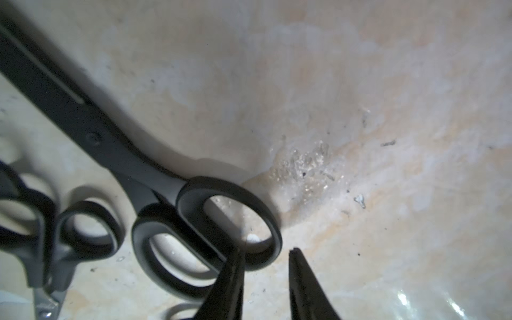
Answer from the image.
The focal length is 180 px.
Query: Up-down offset from the TCP line to the scissors at (168, 198), per the wrist camera? (Unit: cm)
Result: 3.3 cm up
Query: Tell me the sideways offset of the scissors at (168, 198) relative to the end effector. (Unit: cm)
Result: 4.5 cm left
Query: How much distance separates the camera from the scissors at (168, 198)? (Unit: cm)
Result: approx. 8.7 cm
